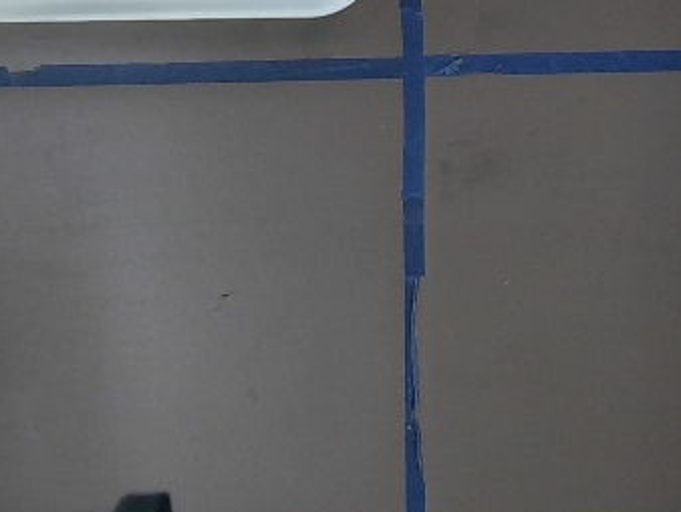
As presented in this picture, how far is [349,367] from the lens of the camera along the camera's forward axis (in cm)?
47.1

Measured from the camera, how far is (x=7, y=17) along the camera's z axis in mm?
423

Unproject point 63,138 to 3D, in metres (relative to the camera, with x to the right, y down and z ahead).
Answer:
(-0.131, -0.056, 0.445)

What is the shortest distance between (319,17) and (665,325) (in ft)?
0.74

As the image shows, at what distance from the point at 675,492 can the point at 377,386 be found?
0.529ft

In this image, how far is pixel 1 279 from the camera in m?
0.47

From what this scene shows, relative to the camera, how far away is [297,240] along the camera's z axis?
45.5cm

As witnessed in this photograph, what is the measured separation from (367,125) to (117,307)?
15.1cm

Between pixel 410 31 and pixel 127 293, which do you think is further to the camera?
pixel 127 293

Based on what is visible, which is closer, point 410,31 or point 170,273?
point 410,31

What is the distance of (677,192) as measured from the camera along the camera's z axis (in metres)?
0.44

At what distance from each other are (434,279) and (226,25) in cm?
15.6

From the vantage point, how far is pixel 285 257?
458mm

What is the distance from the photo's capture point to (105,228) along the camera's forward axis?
0.46 metres

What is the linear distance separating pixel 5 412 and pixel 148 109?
0.17 m

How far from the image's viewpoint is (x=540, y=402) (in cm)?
47.1

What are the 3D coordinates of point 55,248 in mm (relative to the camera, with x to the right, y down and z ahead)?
(-137, -4, 460)

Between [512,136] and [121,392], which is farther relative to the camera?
[121,392]

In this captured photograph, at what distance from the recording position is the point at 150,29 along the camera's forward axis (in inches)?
16.97

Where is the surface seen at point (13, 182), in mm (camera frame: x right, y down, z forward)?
(-155, -35, 452)

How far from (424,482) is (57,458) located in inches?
7.29
